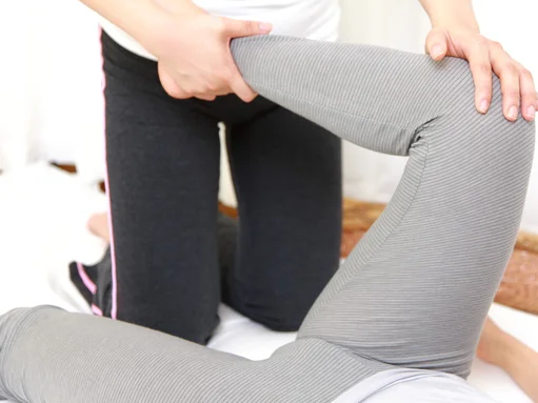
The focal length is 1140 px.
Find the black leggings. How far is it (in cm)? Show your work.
Position in the image: (190, 210)
Edge pixels: (103, 34), (299, 324)
Apparent span = sqrt((299 - 103)**2 + (324 - 34)**2) = 350 px
True span ~ 59.0 cm
Depth = focal length * true span / apparent span = 1140 * 59.0 / 350 = 192.2 cm
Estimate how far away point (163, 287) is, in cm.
190.1
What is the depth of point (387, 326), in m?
1.51
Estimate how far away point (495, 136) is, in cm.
147.7
